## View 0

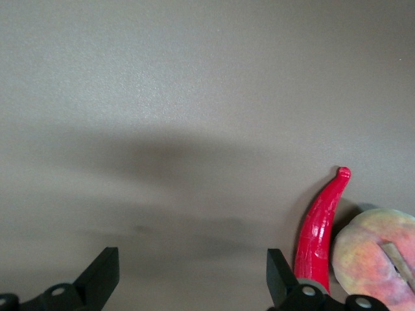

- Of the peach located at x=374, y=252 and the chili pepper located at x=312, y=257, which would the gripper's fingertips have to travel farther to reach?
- the peach
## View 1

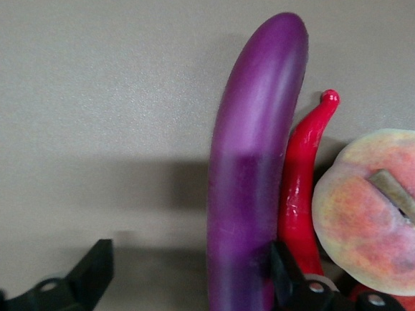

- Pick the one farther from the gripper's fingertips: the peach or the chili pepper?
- the peach
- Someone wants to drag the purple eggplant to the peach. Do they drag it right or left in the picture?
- right
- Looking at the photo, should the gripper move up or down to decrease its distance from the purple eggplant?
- up
